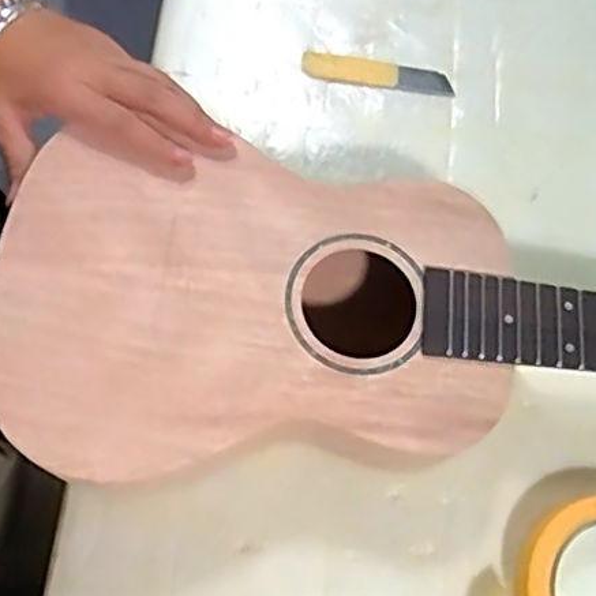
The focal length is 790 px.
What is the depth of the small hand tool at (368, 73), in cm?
52.7
